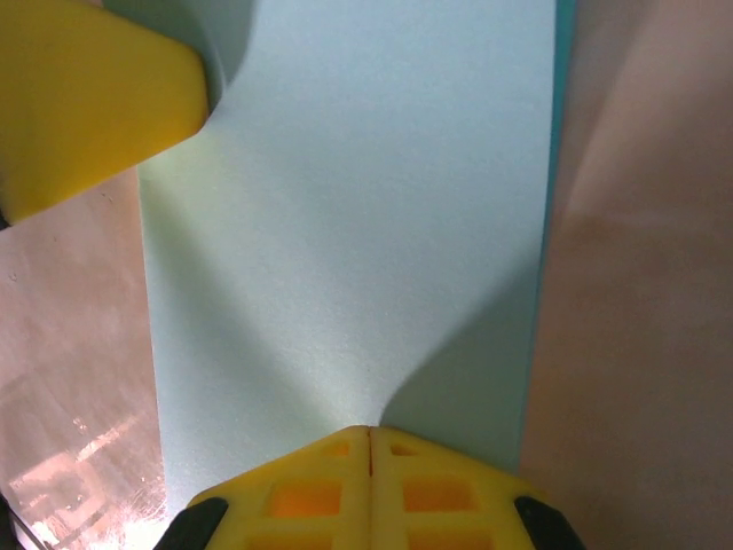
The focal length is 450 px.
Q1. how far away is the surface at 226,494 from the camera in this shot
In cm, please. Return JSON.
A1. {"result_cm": 6.5}

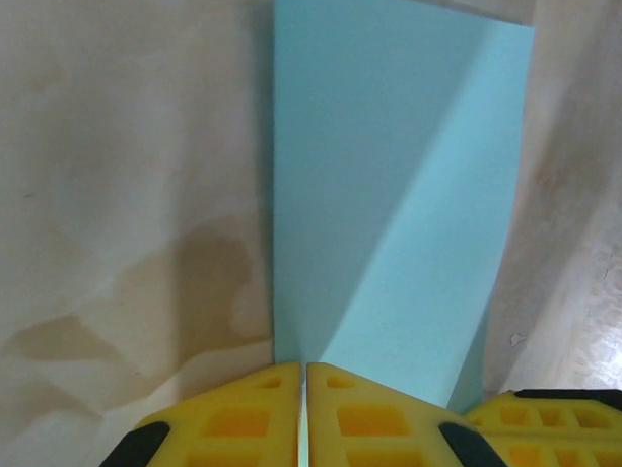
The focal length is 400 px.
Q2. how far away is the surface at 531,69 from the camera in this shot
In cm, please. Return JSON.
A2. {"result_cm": 13.2}

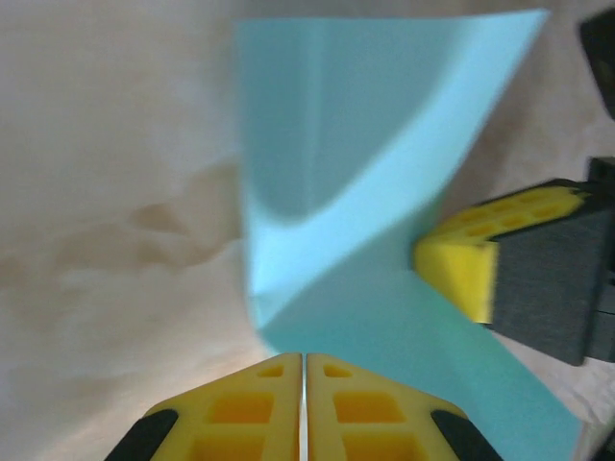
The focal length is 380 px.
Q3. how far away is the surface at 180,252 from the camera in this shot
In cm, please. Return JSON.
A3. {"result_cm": 10.9}

